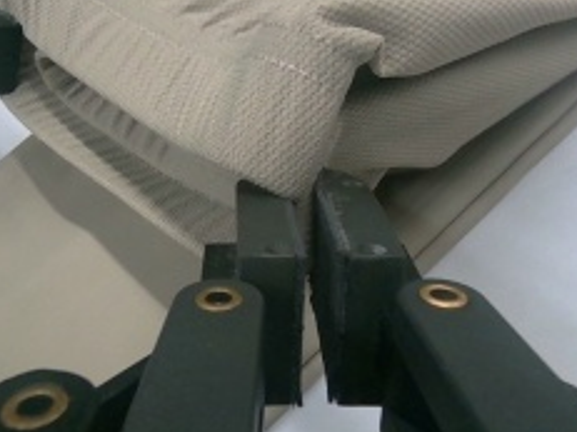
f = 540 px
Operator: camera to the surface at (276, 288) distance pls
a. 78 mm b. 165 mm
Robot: a
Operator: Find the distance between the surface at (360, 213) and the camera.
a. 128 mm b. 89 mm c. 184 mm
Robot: b
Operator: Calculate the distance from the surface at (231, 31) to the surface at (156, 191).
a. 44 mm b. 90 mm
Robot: a
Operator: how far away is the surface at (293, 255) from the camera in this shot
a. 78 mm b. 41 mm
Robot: a
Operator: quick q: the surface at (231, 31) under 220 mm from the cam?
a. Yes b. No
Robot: a
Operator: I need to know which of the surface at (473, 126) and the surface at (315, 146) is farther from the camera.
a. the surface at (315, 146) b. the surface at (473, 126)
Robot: b
